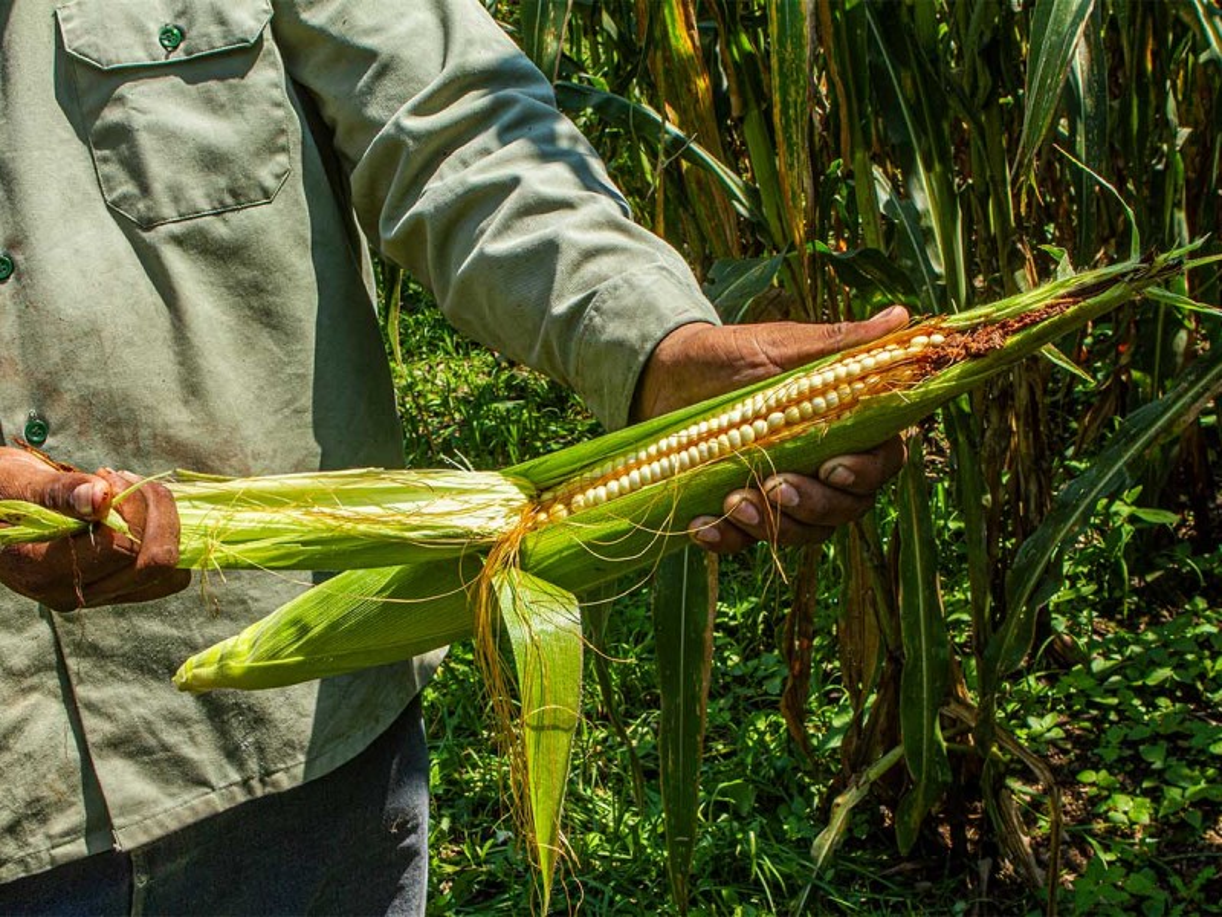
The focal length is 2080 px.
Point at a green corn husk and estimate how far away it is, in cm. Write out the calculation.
Position in the image: (640, 509)
Endpoints: (182, 685), (1175, 265)
Span in the image = √((1175 − 182)² + (685 − 265)²) = 1078 px
True span ≈ 39.9 cm
Depth = focal length × true span / span in the image = 2080 × 39.9 / 1078 = 77.0 cm
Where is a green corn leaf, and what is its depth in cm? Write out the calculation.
Position in the image: (920, 654)
Endpoints: (911, 847), (917, 437)
Span in the image = √((917 − 911)² + (847 − 437)²) = 410 px
True span ≈ 20.1 cm
Depth = focal length × true span / span in the image = 2080 × 20.1 / 410 = 102.0 cm
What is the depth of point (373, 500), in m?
0.78
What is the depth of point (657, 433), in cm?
76.6
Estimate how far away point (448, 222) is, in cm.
81.3
